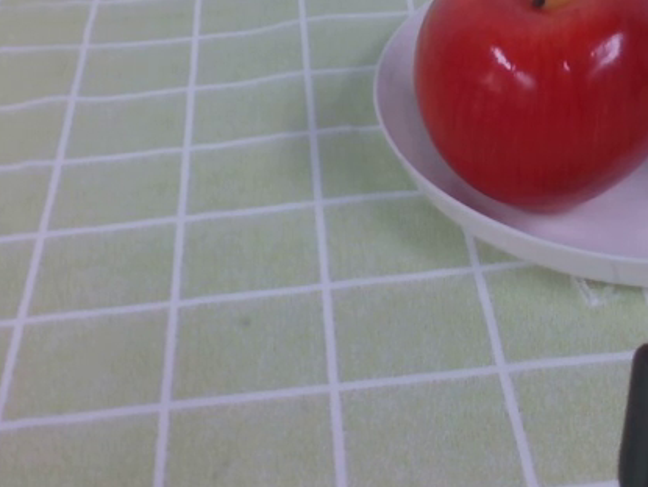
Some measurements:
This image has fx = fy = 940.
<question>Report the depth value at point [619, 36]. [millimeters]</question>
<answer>259</answer>
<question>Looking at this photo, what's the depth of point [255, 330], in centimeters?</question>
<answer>28.9</answer>
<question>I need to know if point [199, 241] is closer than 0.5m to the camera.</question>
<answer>Yes.</answer>
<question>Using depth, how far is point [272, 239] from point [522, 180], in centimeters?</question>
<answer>8.7</answer>
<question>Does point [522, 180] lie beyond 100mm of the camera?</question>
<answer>Yes.</answer>
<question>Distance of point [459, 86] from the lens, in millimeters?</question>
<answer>272</answer>
